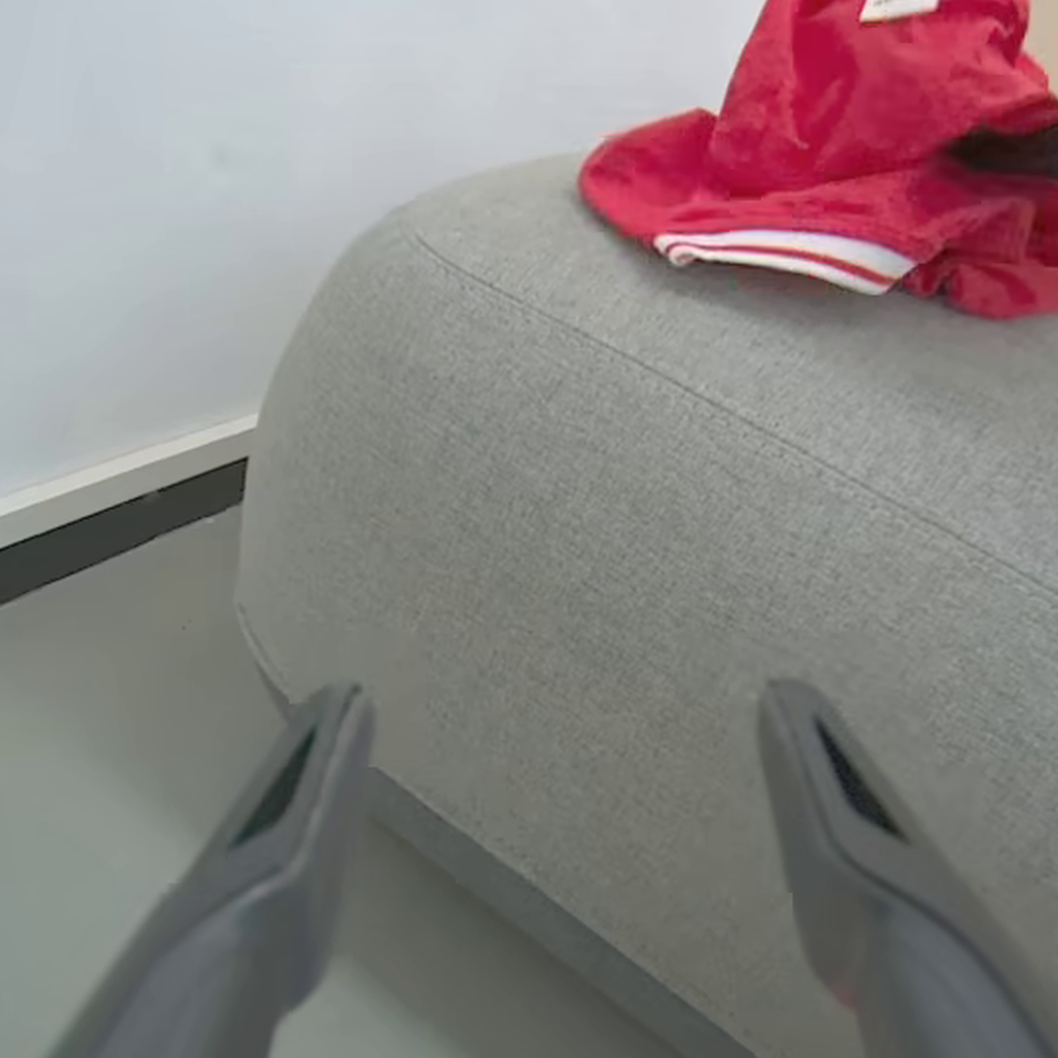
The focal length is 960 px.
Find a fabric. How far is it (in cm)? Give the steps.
Pixel: (807, 183)
Edges: (672, 259), (1046, 88)
Apparent size = sqrt((1046 - 672)^2 + (259 - 88)^2) = 411 px
Physical size: about 13.4 cm
Distance from the camera = focal length * physical size / apparent size = 960 * 13.4 / 411 = 31.3 cm
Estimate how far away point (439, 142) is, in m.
0.70
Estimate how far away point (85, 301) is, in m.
0.53
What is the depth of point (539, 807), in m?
0.39
